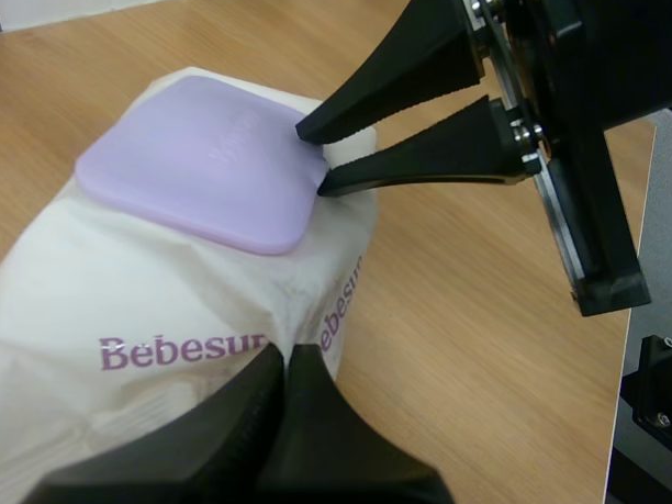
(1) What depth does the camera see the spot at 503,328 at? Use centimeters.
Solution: 26.6 centimeters.
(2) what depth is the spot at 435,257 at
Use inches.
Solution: 11.1 inches.
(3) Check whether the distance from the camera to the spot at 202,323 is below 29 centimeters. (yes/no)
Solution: Yes.
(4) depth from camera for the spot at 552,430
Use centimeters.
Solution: 23.5 centimeters.
